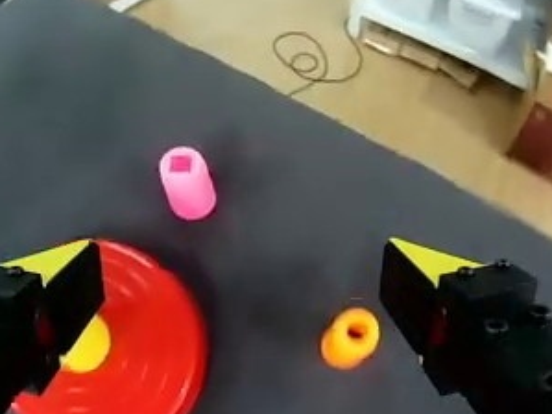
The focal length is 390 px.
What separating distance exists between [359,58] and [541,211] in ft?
3.165

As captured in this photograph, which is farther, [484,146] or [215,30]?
[215,30]

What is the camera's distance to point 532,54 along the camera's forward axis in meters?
1.177

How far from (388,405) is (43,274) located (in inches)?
10.07

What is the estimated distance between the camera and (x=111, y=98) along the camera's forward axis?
1.310ft

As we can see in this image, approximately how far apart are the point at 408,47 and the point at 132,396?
1.647 m

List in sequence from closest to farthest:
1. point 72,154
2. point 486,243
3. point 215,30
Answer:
1. point 486,243
2. point 72,154
3. point 215,30

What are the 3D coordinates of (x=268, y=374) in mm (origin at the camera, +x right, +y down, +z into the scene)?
(-4, 124, 268)

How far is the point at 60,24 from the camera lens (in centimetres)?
47.6

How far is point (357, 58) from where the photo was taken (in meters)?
1.520

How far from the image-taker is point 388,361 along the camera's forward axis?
0.270 meters

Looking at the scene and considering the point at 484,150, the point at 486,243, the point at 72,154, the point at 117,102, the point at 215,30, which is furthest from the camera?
the point at 215,30

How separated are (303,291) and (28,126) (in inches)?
13.67

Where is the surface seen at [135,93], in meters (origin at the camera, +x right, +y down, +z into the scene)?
(-0.157, -0.122, 0.402)

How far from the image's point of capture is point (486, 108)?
137.7 cm

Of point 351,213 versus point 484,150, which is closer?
point 351,213

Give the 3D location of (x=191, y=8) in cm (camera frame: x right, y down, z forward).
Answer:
(-42.2, -96.8, 171.7)

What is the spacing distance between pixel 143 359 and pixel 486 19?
1.556 m

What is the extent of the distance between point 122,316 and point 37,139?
240 mm

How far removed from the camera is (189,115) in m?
0.385

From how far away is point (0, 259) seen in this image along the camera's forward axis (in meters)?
0.301

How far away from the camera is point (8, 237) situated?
31.3cm

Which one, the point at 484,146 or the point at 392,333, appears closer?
the point at 392,333
